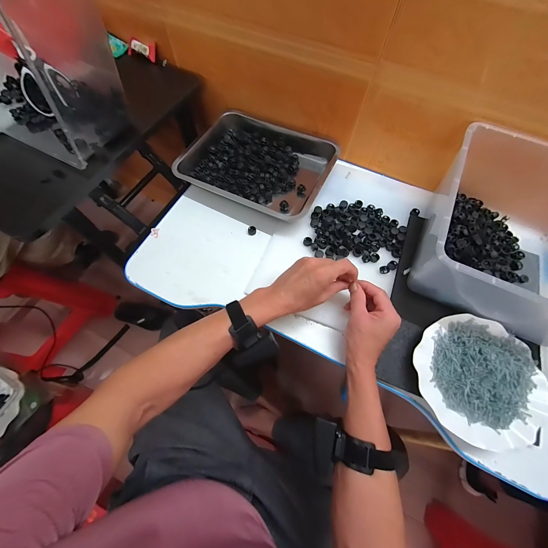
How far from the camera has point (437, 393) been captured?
0.370 metres

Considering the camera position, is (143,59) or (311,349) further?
(143,59)

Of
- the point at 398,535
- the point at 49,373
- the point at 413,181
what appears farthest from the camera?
the point at 49,373

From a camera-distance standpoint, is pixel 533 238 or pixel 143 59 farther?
pixel 143 59

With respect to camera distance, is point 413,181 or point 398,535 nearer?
point 398,535

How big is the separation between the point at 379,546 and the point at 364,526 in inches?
0.76

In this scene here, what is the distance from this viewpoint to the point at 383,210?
51.5cm

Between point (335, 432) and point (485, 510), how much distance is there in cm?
95.0

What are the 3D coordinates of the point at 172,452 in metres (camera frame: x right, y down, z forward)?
(-0.180, 0.319, 0.437)

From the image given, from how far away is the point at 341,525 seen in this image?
30.3 cm

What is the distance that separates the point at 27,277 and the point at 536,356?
132.5cm

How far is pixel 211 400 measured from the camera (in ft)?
1.754

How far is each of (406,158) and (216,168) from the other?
41.9 centimetres

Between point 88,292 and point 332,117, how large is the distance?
1.129 m

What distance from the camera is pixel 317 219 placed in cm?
51.0

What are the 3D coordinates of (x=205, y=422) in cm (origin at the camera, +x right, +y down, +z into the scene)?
(-13.8, 29.9, 49.5)

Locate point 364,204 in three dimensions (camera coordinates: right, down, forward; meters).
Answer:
(0.195, -0.149, 0.524)

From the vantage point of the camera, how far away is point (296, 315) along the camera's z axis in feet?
1.461

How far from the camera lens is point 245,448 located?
48.5cm

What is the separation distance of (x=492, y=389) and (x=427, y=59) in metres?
0.524

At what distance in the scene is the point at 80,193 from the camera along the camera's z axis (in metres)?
0.444

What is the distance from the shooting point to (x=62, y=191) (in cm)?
44.6

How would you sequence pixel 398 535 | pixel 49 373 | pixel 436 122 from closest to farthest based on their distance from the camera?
pixel 398 535 < pixel 436 122 < pixel 49 373
